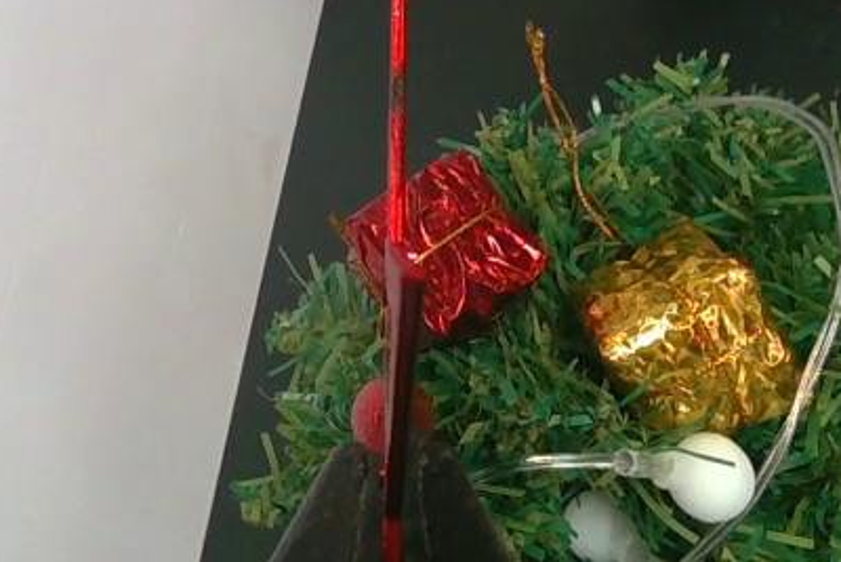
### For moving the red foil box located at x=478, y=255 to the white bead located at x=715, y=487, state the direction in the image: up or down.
down

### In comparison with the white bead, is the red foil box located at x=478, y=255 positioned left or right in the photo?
left

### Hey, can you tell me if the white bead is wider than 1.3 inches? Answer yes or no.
no

